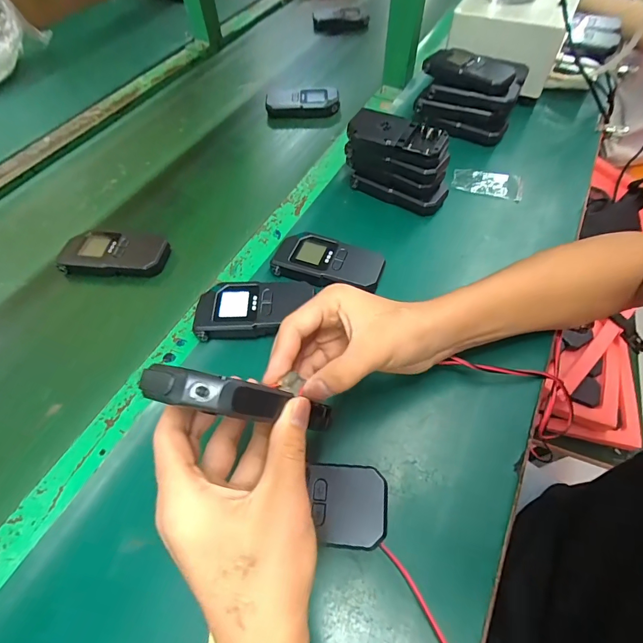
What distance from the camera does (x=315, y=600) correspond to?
10.13 inches

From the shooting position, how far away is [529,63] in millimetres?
538

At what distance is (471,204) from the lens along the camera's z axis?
0.47m

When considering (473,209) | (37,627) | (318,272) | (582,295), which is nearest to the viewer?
(37,627)

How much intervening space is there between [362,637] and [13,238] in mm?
573

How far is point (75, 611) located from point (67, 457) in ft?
0.37

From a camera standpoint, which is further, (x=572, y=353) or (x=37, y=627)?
(x=572, y=353)

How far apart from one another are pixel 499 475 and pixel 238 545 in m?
0.22

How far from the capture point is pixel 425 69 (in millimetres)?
536

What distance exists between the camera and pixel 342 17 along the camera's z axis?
0.78 metres

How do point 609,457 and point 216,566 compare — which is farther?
point 609,457

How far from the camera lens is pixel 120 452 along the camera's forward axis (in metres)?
0.32

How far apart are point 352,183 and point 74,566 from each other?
1.563 feet

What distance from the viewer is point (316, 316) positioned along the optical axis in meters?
0.28

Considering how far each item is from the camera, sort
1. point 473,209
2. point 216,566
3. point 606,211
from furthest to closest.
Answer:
1. point 606,211
2. point 473,209
3. point 216,566

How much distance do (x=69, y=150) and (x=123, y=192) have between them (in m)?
0.13

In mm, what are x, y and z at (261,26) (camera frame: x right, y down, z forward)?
(-121, -597, 777)

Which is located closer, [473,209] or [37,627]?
[37,627]

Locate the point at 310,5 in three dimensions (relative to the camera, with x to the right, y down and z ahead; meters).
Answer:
(-0.022, -0.656, 0.795)

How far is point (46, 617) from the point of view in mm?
262

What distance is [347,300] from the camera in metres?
0.28

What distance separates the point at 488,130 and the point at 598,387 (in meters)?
0.44

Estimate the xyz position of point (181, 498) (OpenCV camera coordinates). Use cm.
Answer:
(-6.9, 8.8, 18.6)
